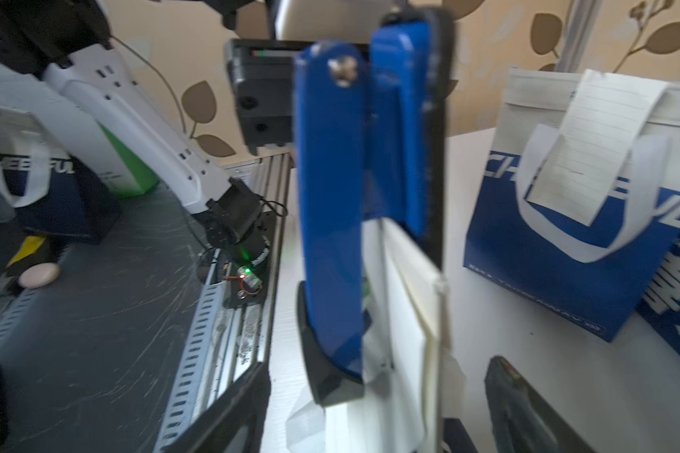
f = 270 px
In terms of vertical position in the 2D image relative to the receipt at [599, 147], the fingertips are further down.
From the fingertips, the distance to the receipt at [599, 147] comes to 33.3 centimetres.
